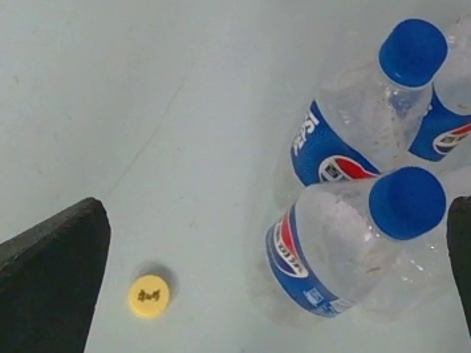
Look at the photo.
Comparing closeness to the camera, which of these claims is accurate: the yellow cap at x=150, y=295 is nearer or the blue cap at x=407, y=195 is nearer?
Answer:
the blue cap is nearer
To set a sponge in the same half of the image as the blue cap at x=407, y=195, should the robot put it in the right or left half?
Answer:
right
If a cord tied at the lens exactly reached the blue cap at x=407, y=195, would it be too short for the yellow cap at x=150, y=295?
Answer:
yes
If the blue cap at x=407, y=195 stays put and the yellow cap at x=150, y=295 is nudged so they touch, which way is the yellow cap at x=150, y=295 nudged, left or right, as the camera sees it?
Answer:
right
If the yellow cap at x=150, y=295 were nudged toward the picture's centre line, which way would it travel, right or left?
Answer:
right
